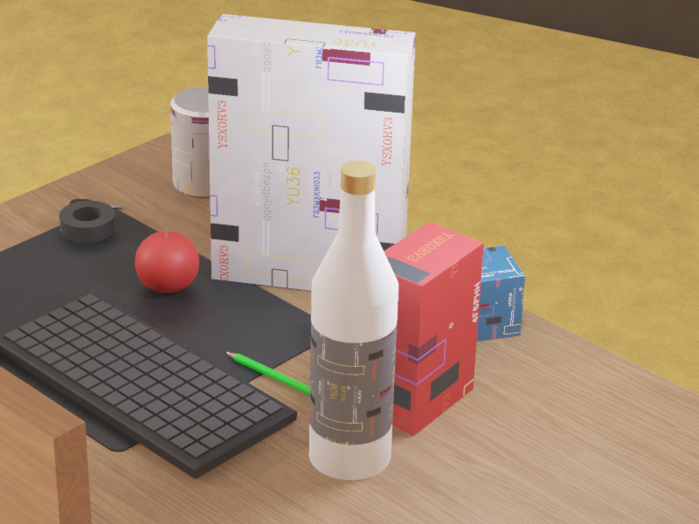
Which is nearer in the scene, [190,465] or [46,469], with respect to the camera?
[46,469]

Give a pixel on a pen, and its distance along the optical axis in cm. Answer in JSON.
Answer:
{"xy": [271, 373], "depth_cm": 180.2}

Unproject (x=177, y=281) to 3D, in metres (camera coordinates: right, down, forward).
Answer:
(-0.178, 0.020, 1.906)

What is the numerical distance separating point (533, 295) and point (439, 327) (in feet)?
6.37

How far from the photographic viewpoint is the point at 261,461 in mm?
1694

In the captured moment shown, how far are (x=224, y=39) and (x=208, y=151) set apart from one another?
0.29 metres

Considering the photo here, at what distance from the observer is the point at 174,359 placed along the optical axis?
1805 mm

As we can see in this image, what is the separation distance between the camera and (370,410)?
1.64 metres

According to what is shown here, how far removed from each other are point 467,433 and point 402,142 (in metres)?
0.30

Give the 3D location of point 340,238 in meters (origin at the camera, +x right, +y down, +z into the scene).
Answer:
(-0.008, -0.020, 1.577)

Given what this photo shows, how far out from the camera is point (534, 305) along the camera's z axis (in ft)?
11.78

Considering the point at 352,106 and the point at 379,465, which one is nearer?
the point at 379,465

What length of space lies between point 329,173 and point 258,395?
0.839 ft

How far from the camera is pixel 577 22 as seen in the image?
15.392 ft

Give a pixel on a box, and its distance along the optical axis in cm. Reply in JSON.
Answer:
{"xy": [434, 322], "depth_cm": 169.0}

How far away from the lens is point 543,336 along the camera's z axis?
74.21 inches

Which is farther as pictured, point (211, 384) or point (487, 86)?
point (487, 86)

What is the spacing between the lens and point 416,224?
151.58 inches

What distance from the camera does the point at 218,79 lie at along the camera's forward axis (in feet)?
6.03
